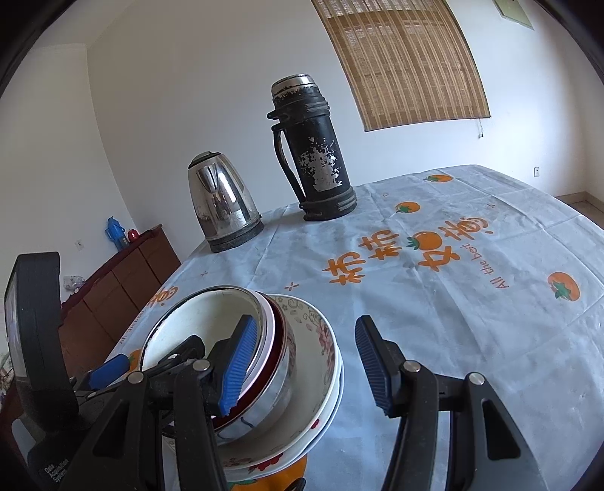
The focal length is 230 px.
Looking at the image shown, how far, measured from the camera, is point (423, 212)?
1.309 ft

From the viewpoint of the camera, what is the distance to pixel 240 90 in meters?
1.41

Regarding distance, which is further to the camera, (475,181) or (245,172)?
(245,172)

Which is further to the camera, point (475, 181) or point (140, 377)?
point (475, 181)

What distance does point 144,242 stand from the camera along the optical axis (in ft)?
6.19

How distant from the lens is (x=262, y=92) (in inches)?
55.43

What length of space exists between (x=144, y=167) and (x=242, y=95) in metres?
1.26

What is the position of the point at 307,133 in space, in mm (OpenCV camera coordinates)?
(7, -259, 424)

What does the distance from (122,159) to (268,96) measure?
1769mm

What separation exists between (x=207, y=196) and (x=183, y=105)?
68.17 inches

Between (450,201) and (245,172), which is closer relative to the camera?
(450,201)

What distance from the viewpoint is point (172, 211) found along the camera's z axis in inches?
80.47

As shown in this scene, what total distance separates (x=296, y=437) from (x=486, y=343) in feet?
0.57

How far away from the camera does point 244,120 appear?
1.54m

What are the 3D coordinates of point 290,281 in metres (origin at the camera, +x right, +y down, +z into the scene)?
(-0.021, 0.031, 0.343)

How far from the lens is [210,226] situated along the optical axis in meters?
0.55

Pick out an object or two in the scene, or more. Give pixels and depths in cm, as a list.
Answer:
- floral-rimmed bowl (320, 362): 16.6 cm

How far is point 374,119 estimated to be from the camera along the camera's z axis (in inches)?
57.96
